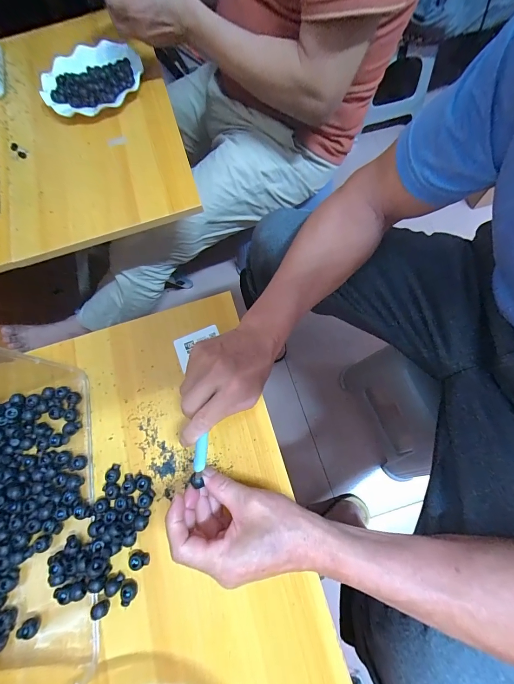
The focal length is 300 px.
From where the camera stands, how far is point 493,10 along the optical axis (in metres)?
0.826

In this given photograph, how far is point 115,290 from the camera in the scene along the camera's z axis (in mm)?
718

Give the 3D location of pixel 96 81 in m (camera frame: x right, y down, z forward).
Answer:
(-0.278, -0.453, 0.525)

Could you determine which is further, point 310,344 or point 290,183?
point 310,344

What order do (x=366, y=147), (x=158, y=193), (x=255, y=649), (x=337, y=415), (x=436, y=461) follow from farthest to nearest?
1. (x=366, y=147)
2. (x=337, y=415)
3. (x=158, y=193)
4. (x=436, y=461)
5. (x=255, y=649)

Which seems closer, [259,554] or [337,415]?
[259,554]

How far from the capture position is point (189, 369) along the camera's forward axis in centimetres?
32.2

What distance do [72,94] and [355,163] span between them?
1.024 metres

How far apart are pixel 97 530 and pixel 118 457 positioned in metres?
0.072

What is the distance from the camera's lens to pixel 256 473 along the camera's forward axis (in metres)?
0.333

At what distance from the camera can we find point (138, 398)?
0.371 metres

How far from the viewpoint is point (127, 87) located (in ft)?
1.684

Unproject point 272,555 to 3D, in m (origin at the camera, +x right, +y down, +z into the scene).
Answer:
(0.013, 0.175, 0.248)

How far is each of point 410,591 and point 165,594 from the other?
0.748ft

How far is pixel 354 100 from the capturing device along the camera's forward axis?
0.532m

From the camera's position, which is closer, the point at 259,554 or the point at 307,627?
the point at 259,554

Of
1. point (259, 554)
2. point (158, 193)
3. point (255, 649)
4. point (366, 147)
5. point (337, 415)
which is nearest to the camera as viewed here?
point (259, 554)

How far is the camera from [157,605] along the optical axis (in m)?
0.299

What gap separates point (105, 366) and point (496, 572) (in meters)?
0.443

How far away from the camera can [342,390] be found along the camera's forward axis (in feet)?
2.737

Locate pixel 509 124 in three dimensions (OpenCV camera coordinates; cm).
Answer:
(19.1, -16.5, 22.8)

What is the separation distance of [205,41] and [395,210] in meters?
0.407

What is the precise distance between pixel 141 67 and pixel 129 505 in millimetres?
702
